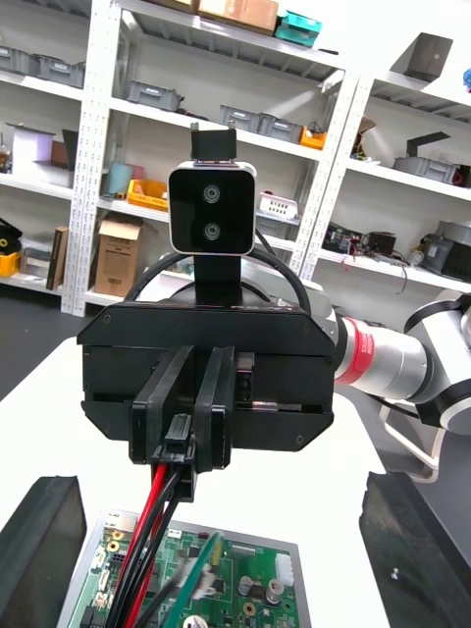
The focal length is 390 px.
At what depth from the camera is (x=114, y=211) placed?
8.063ft

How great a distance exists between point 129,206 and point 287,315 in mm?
2348

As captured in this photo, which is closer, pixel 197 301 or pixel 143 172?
pixel 197 301

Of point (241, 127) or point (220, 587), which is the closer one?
point (220, 587)

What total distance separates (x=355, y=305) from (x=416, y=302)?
44.7cm

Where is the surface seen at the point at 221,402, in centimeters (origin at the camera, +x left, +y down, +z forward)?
(0.3, 2.5, 10.8)

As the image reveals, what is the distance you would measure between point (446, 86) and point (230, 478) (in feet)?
8.039

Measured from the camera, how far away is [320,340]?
0.160 metres

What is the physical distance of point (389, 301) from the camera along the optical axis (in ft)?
9.240

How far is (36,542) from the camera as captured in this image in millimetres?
87

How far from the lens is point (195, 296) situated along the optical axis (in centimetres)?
19.8

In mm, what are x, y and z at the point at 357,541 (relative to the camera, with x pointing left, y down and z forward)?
(-188, 344, 572)

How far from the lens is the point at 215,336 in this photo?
16.8 cm

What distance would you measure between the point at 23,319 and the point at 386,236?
8.018ft

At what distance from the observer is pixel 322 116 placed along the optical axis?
7.951 feet

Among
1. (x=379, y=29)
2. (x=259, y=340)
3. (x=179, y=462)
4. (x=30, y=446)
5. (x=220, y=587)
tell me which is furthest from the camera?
(x=379, y=29)

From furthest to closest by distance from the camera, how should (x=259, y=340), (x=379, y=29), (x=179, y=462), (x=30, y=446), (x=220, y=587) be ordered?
1. (x=379, y=29)
2. (x=30, y=446)
3. (x=220, y=587)
4. (x=259, y=340)
5. (x=179, y=462)

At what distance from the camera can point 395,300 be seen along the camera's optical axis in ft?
9.227

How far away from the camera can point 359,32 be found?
2071 mm

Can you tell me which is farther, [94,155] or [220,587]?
[94,155]

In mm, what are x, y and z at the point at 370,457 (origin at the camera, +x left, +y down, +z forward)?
(-281, 296, 779)

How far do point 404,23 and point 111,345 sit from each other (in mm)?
2654

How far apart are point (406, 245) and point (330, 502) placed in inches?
100.12
